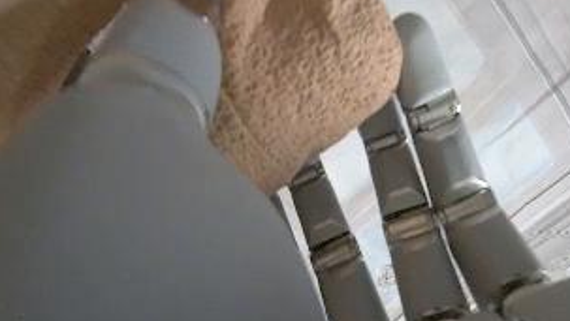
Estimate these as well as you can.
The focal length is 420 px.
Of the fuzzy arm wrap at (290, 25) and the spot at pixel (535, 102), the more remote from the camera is the spot at pixel (535, 102).
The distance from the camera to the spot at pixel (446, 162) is 11.6 cm.
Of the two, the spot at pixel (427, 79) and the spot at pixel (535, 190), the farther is the spot at pixel (535, 190).
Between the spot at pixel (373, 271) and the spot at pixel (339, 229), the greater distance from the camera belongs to the spot at pixel (373, 271).
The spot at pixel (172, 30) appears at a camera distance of 8.9 cm.
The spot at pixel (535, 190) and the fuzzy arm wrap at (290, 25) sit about 34.7 cm from each other.
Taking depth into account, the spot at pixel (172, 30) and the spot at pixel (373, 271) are 34.6 cm apart.
